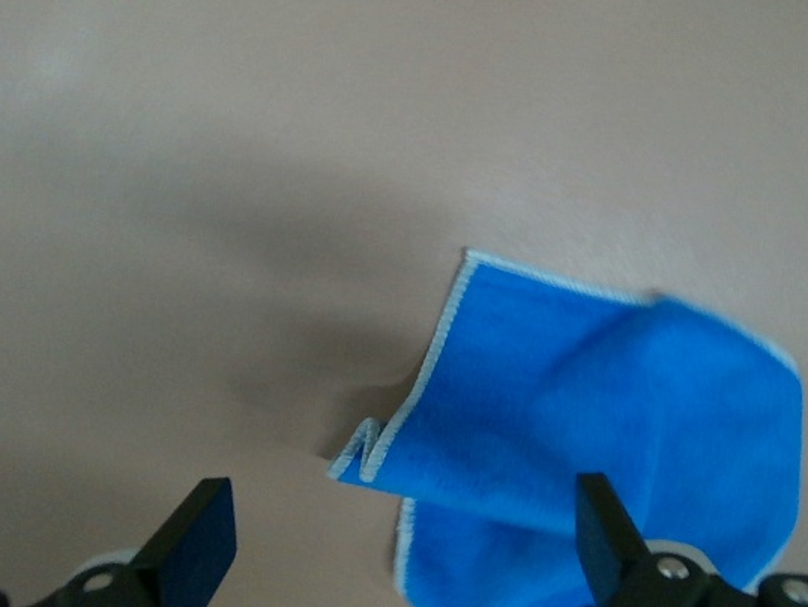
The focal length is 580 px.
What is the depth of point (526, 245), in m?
0.276
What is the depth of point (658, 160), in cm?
27.4
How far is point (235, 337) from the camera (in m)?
0.279
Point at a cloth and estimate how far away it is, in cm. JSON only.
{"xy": [607, 434], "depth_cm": 27.0}
